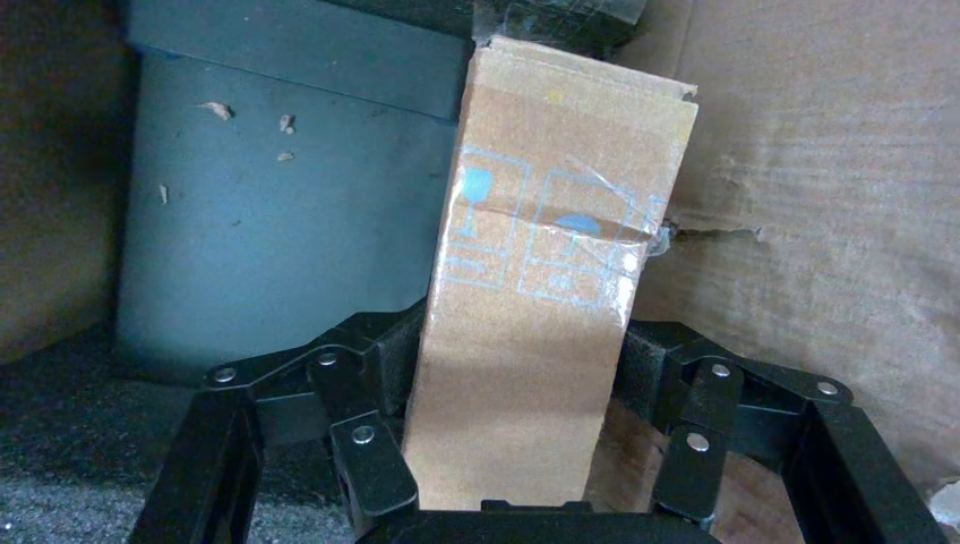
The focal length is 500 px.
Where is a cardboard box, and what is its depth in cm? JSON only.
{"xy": [574, 124], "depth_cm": 11.5}
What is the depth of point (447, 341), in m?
0.13
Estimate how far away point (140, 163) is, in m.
0.26
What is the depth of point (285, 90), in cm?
25.3
